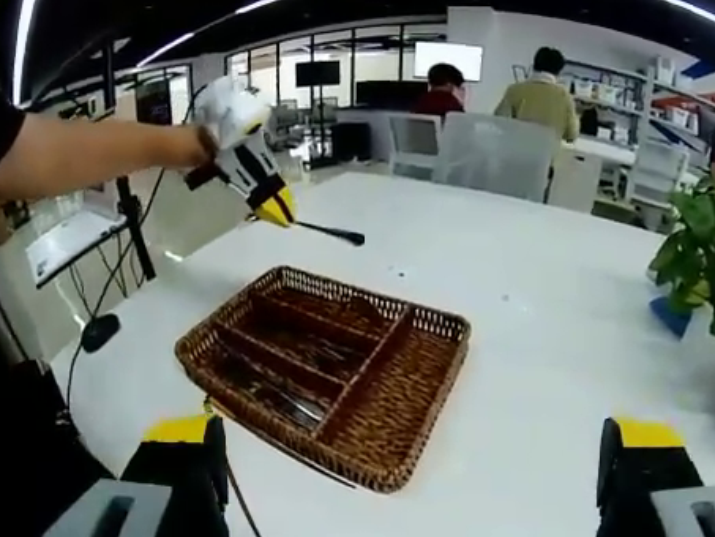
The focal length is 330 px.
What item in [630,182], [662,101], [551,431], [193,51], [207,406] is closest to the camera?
[551,431]

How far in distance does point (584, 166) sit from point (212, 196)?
157.52 inches

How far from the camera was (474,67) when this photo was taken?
2471 millimetres

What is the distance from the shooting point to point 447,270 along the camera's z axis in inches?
25.28

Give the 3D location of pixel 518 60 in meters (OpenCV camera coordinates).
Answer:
(2.180, -3.026, 3.680)

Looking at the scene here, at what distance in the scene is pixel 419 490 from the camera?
11.20 inches

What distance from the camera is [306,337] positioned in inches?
19.27

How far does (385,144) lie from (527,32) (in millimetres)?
2756

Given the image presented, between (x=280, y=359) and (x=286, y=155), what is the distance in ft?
17.359

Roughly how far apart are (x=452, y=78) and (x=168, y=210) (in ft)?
11.081

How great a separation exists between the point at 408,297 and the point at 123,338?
0.548 metres

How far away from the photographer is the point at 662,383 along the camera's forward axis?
334 millimetres

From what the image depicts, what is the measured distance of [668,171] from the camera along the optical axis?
1637 mm

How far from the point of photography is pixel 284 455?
0.332 m

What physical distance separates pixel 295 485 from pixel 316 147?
17.344 ft

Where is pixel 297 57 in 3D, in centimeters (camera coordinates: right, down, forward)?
(-125.6, -389.8, 525.6)

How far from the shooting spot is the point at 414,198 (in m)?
1.008

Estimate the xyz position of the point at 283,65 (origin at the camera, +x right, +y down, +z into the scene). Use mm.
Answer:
(-1538, -3809, 5374)

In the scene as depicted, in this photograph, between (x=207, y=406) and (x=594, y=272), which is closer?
(x=207, y=406)

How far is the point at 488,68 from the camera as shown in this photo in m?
3.957

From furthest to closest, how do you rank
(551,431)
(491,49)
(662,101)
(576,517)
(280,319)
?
(491,49) → (662,101) → (280,319) → (551,431) → (576,517)

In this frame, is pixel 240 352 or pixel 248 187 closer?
pixel 248 187

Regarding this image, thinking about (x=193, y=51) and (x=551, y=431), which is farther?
(x=193, y=51)
